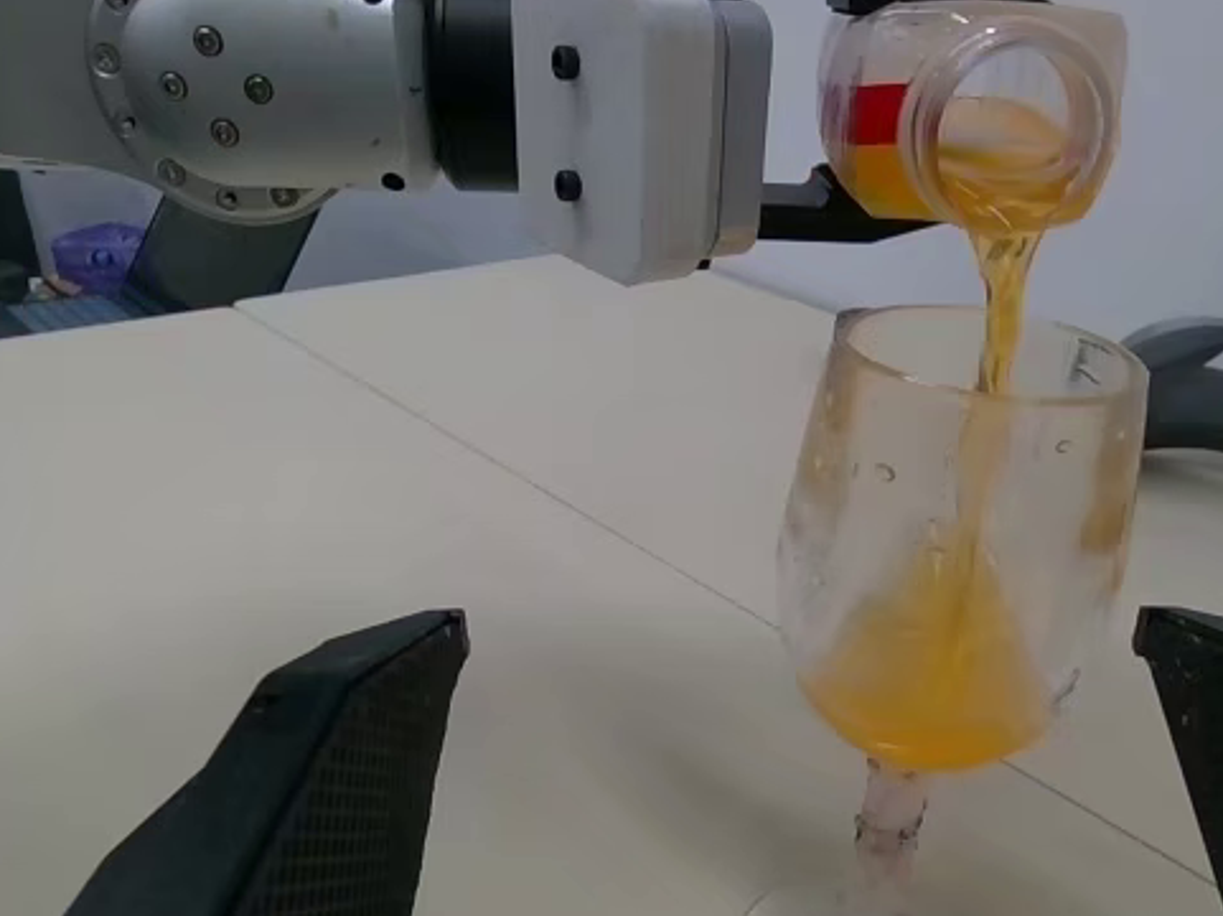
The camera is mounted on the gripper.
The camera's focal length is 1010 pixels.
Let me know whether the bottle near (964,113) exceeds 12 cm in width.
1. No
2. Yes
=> 1
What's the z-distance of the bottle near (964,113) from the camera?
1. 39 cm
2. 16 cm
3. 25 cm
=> 2
